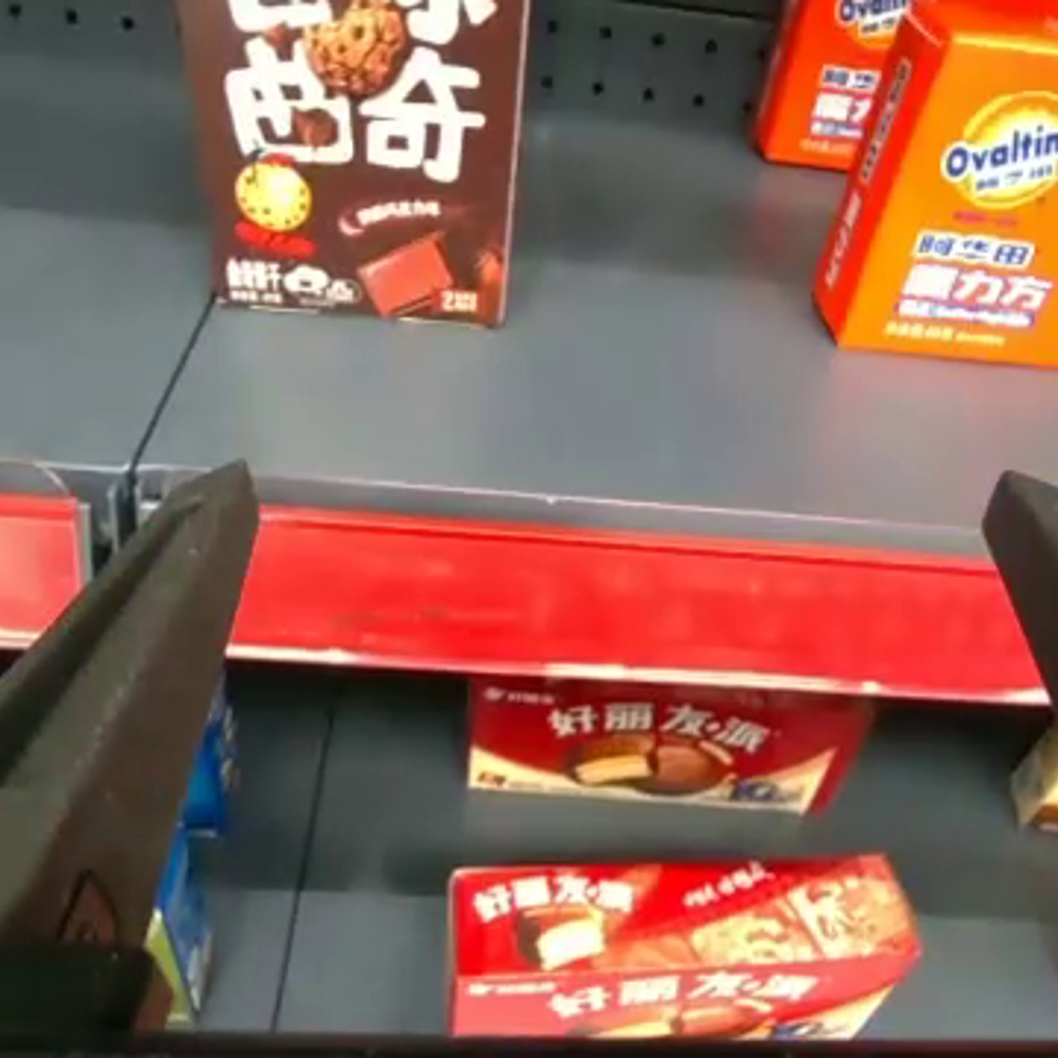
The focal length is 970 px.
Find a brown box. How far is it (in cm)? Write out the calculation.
Position in the image: (351, 89)
Opposite edges: (201, 163), (515, 163)
Apparent span = 515 - 201 = 314 px
Real span ≈ 9.1 cm
Distance = focal length · real span / apparent span = 970 · 9.1 / 314 = 28.1 cm
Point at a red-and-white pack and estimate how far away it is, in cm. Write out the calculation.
Position in the image: (750, 950)
Opposite edges: (454, 958), (919, 945)
Apparent span = √((919 - 454)² + (958 - 945)²) = 465 px
Real span ≈ 23.4 cm
Distance = focal length · real span / apparent span = 970 · 23.4 / 465 = 48.8 cm
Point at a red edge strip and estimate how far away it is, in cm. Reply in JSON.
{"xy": [418, 592], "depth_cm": 25.5}
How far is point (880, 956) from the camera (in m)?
0.484
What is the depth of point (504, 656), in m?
0.264
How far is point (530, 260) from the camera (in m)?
0.351
